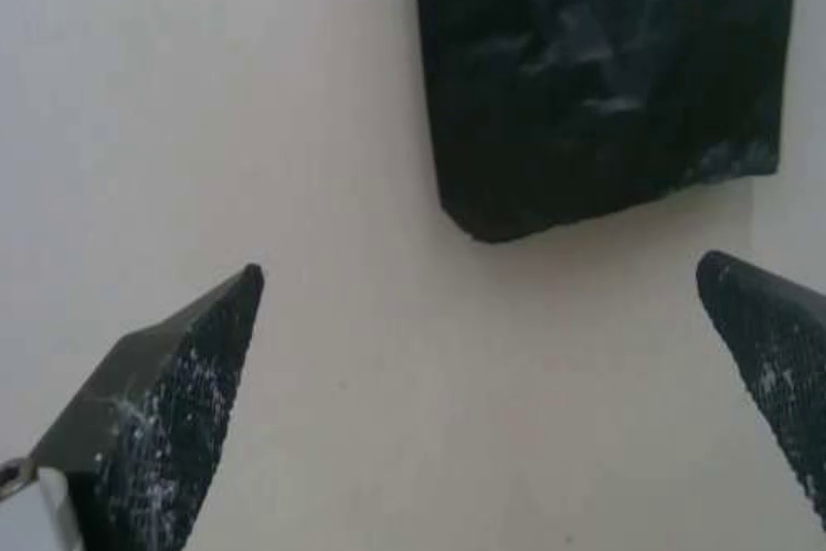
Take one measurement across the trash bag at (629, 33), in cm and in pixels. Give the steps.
Actual size ≈ 28.9 cm
Edges: (421, 33), (787, 33)
Apparent size = 787 − 421 = 366 px
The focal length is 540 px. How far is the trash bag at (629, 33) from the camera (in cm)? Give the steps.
Distance from the camera = focal length × actual size / apparent size = 540 × 28.9 / 366 = 42.6 cm
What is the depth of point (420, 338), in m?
0.485
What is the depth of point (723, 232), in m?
0.496
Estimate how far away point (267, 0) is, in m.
0.418
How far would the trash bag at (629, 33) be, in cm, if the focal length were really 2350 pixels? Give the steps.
Distance from the camera = focal length × actual size / apparent size = 2350 × 28.9 / 366 = 185.6 cm
